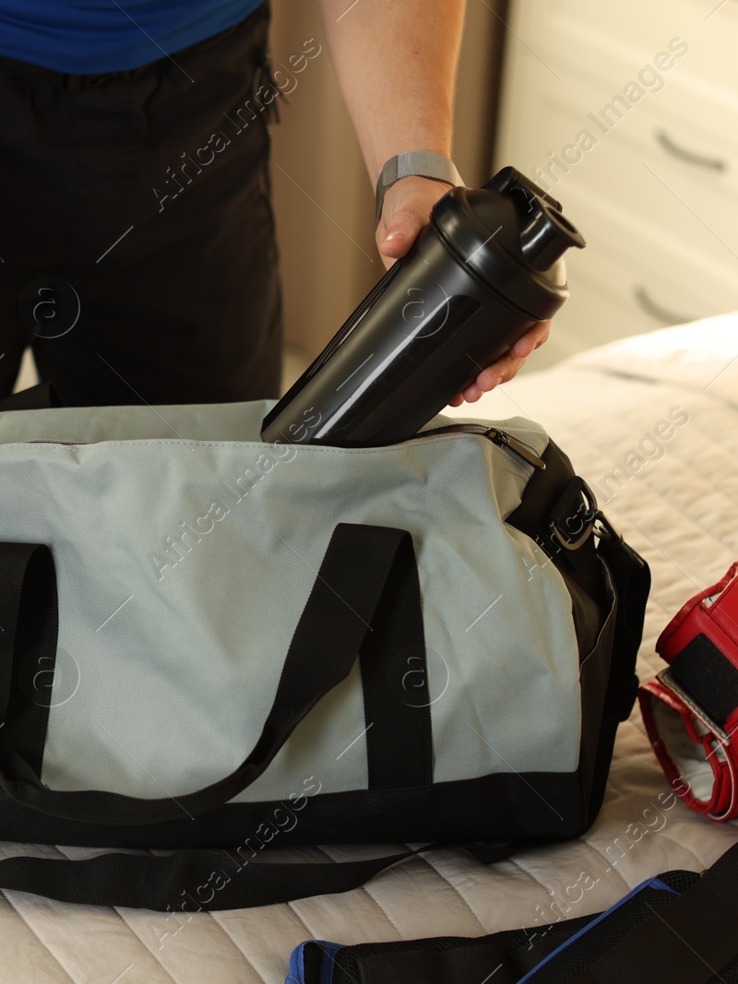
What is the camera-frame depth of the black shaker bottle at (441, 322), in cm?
83.2
